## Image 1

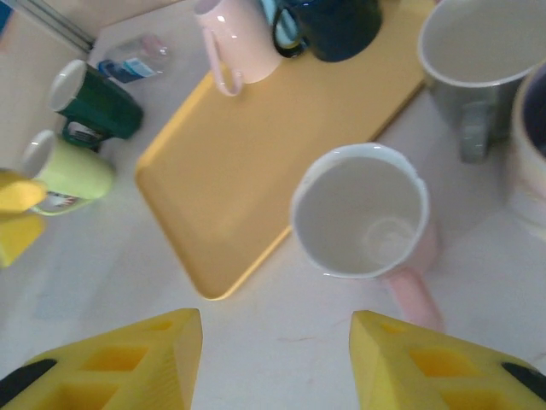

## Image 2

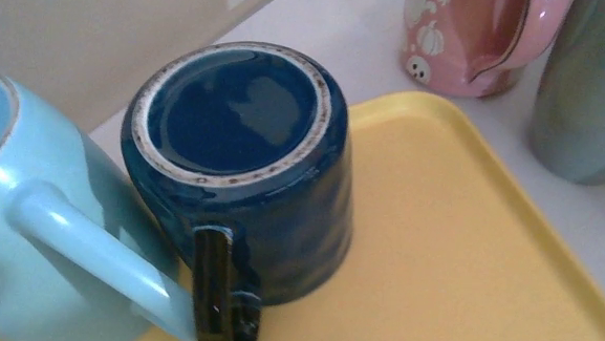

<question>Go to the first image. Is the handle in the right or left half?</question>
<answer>right</answer>
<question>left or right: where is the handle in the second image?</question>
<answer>left</answer>
